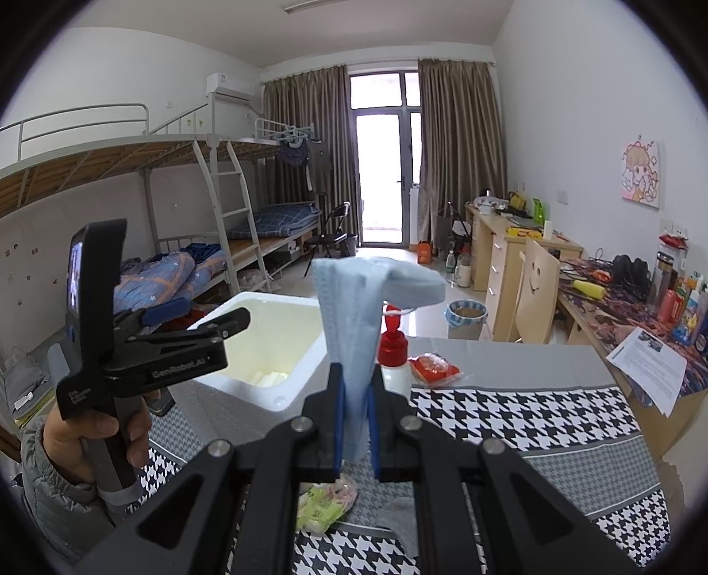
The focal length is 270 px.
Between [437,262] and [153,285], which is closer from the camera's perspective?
[153,285]

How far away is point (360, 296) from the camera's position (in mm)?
104

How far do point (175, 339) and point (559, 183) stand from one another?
2229 mm

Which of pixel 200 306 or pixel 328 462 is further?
pixel 200 306

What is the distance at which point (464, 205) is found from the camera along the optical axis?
3000 millimetres

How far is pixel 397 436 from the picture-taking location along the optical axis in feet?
0.23

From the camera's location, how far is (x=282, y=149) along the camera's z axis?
242.9 centimetres

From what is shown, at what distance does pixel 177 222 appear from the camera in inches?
89.81

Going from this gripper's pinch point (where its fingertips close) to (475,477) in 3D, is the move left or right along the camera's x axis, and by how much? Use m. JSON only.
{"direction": "right", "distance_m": 0.032}

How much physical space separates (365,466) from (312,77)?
4.14 metres

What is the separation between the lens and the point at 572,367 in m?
0.38

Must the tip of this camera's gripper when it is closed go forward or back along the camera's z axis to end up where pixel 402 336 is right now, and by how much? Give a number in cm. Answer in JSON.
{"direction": "forward", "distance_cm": 9.7}

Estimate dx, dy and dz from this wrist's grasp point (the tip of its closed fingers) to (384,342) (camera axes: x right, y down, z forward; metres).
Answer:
(0.024, -0.002, 0.097)

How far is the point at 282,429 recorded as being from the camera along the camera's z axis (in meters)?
0.07

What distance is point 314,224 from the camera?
3.40 m

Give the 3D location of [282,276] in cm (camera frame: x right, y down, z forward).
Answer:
(-80.0, -27.5, 292.3)

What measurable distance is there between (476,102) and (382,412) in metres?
3.74

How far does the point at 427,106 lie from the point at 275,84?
2.21 meters

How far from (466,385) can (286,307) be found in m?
0.29

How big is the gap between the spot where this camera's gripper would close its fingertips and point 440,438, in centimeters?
6.7

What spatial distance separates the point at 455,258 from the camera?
2.59 meters

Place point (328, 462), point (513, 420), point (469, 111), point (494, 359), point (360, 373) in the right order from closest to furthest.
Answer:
point (328, 462) < point (360, 373) < point (513, 420) < point (494, 359) < point (469, 111)

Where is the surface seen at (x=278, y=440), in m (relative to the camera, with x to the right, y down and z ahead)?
(-0.021, 0.038, 0.066)

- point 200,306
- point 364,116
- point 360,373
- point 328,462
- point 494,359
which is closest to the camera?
point 328,462

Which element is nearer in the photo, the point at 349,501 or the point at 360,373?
the point at 360,373

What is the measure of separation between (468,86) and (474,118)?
45.6 cm

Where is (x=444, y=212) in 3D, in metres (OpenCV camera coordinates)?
(1.097, -1.097, 3.097)
